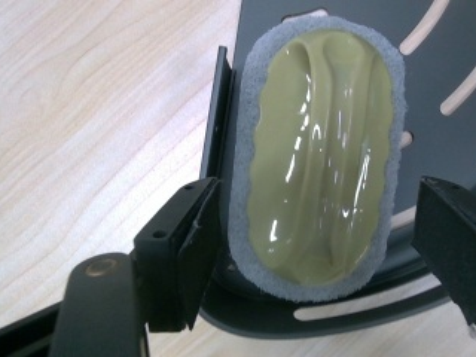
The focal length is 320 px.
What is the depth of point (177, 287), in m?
0.070
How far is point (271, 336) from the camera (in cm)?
14.3
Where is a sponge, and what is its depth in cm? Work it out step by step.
Position in the image: (307, 261)
Edges: (236, 152), (397, 166)
Size in the image = sqrt((397 - 236)**2 + (166 - 152)**2) = 162 px
Real size ~ 7.5 cm
Distance = focal length * real size / size in the image = 320 * 7.5 / 162 = 14.8 cm
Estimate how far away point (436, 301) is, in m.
0.147
